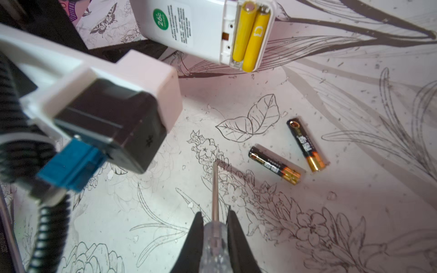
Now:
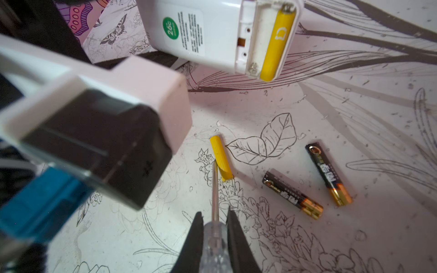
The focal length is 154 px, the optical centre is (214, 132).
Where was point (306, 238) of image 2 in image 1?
[286, 202]
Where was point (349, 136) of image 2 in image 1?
[325, 112]
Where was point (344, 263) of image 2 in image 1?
[318, 220]
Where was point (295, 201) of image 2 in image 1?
[276, 170]
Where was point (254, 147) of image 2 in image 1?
[242, 126]
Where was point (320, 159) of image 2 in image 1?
[298, 132]
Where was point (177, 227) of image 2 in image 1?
[171, 202]
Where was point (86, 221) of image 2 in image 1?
[82, 204]
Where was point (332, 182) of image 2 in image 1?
[308, 151]
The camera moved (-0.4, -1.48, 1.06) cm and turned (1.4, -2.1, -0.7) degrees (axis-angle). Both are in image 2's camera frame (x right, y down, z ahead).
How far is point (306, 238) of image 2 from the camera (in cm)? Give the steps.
Match in image 1: (286, 202)
Lens distortion: small, but non-square pixels can throw off triangulation
Depth by eye ≈ 11.1 cm
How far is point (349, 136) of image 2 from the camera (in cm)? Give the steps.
Match in image 1: (325, 112)
Lens distortion: small
Without the rotation = (325, 112) rotated by (-1.4, 2.1, 0.7) degrees = (334, 117)
Shift in y = 117 − 136 = -19 px
Pixels from centre = 117 − 132 = -15 px
Depth = (focal length × move down − pixels from centre × move ahead) ÷ shift = (154 × (-1.48) − (-15) × 1.06) ÷ (-19) = (-227.92 − (-15.9)) ÷ (-19) = -212.02 ÷ (-19) = 11.2 cm
